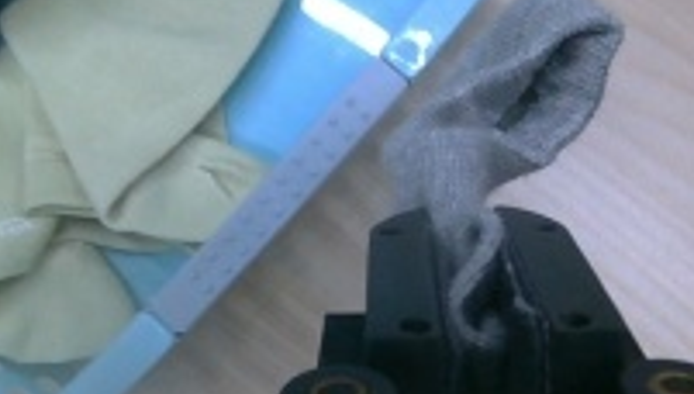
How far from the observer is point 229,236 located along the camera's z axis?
173 mm

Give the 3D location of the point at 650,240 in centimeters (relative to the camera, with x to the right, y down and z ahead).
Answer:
(10.1, 1.4, 24.3)

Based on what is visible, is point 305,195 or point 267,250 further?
point 267,250

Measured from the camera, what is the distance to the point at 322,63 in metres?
0.258

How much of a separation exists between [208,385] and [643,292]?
0.149 meters

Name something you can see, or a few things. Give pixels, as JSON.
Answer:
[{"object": "grey sock", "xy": [512, 101]}]

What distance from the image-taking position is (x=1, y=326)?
0.754ft

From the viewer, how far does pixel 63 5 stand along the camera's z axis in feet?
0.858

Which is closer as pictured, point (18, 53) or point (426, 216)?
point (426, 216)

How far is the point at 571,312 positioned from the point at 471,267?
0.072 feet

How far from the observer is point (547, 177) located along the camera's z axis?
0.249 m

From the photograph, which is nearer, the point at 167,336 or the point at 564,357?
the point at 564,357

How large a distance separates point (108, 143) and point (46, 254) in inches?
1.60

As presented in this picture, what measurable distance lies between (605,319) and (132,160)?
192 mm

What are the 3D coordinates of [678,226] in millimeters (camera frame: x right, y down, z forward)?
(110, 10, 243)

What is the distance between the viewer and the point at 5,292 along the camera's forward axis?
0.768 ft

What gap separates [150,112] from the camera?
0.249 m

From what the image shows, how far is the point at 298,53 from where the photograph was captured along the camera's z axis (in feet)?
0.852
